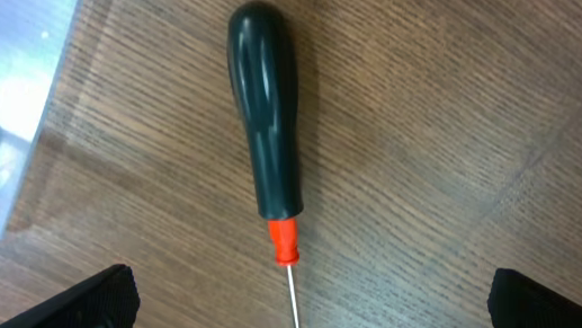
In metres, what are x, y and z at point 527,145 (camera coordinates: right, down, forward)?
(0.093, -0.007, 0.136)

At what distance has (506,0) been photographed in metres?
0.121

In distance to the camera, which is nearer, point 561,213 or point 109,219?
point 561,213

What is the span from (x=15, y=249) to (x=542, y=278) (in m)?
0.239

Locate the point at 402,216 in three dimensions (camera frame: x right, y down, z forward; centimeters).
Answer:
(4.7, 2.2, 15.2)

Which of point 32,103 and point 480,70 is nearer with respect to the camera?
point 480,70

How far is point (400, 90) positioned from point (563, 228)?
92 mm

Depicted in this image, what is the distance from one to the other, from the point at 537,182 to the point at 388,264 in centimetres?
7.0

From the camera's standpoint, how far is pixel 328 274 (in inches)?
6.48

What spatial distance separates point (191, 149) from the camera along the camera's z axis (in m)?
0.151

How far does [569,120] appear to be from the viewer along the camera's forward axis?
13.1cm

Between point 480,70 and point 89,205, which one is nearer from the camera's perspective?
point 480,70

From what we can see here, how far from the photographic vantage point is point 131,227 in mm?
166

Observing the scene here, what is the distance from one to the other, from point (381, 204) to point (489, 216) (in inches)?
1.79

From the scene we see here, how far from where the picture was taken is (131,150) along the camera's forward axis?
0.154m

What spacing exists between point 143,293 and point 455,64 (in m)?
0.169

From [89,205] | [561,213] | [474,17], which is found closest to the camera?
[474,17]

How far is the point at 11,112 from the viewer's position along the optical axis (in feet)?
0.503

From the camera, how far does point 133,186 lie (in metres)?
0.159

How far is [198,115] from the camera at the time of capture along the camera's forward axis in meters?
0.146

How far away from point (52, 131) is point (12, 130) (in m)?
0.016

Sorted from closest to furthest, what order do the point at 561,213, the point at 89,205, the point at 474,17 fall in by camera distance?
1. the point at 474,17
2. the point at 561,213
3. the point at 89,205

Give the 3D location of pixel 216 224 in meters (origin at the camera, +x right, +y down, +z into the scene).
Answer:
(-0.032, 0.026, 0.162)
